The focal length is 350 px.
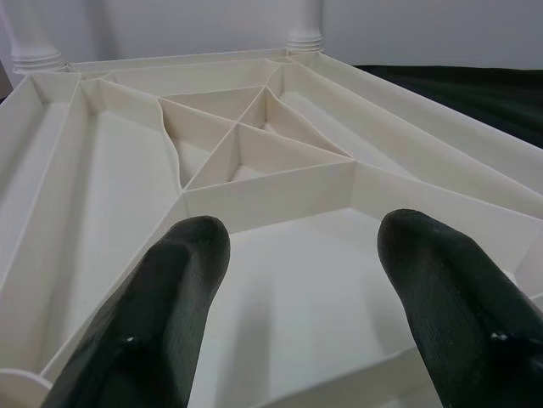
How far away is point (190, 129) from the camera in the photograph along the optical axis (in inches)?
11.41

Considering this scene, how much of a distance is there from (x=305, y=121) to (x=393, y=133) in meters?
0.08

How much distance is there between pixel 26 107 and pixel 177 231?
34.5 cm

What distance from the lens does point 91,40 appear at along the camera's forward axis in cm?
47.4

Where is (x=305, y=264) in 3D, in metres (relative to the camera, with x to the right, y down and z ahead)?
(0.016, 0.032, 0.186)

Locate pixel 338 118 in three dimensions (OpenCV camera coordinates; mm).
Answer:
(65, -90, 349)

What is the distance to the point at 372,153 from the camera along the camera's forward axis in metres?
0.29

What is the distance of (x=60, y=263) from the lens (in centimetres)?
17.3

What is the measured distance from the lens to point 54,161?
0.718 feet

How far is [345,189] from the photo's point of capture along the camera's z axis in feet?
0.73

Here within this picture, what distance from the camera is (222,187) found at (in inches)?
7.62

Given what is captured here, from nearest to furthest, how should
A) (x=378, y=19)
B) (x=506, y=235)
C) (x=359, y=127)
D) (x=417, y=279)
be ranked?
(x=417, y=279)
(x=506, y=235)
(x=359, y=127)
(x=378, y=19)

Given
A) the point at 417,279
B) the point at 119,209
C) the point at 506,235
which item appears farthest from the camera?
the point at 119,209

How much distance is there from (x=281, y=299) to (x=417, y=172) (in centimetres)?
15.6

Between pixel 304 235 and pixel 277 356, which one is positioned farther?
pixel 304 235

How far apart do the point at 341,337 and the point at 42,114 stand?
364 mm

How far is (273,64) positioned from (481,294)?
1.381 ft

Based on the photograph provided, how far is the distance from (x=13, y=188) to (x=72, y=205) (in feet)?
0.17

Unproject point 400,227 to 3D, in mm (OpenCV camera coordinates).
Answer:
(33, 6, 90)

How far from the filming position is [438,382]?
73mm

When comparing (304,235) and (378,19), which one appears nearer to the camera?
(304,235)

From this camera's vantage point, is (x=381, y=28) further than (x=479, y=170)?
Yes

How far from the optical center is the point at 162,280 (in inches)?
2.52
